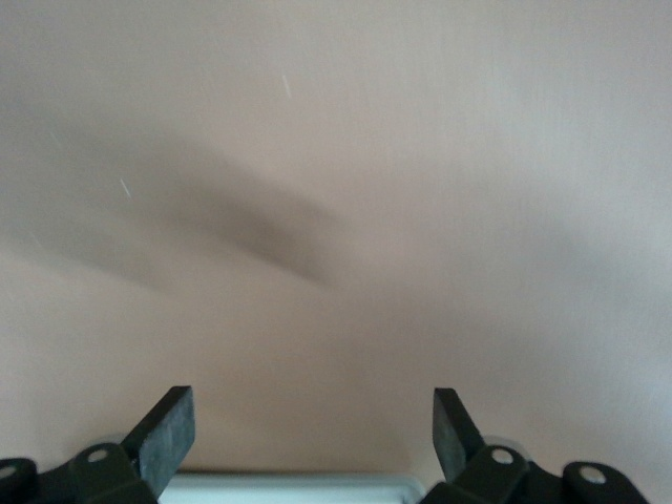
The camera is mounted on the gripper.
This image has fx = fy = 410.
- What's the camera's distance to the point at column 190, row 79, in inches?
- 7.2 in
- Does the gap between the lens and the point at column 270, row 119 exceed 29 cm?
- no
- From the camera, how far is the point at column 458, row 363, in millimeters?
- 271 mm
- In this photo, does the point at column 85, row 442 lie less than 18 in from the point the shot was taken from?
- yes
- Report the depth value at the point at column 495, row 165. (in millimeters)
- 211 mm
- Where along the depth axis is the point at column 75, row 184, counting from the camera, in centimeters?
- 20.1 cm
